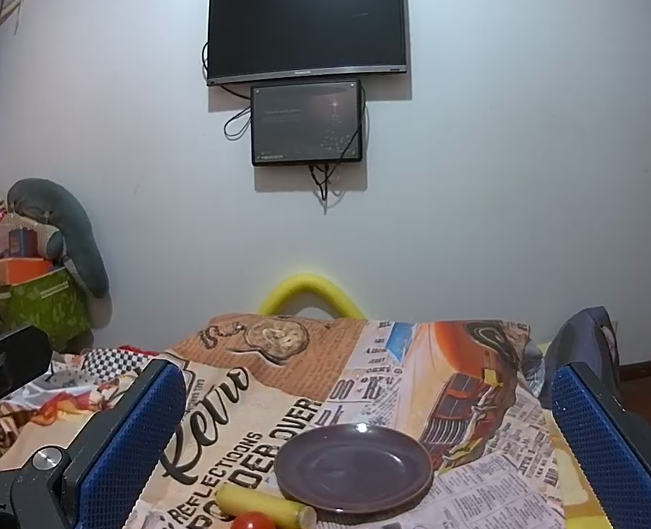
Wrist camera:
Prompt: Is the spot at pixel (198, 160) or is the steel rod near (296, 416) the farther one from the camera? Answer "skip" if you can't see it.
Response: skip

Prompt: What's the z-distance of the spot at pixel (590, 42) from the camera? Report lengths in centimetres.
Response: 132.3 centimeters

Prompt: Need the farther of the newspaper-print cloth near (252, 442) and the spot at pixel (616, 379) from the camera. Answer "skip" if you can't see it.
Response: the spot at pixel (616, 379)

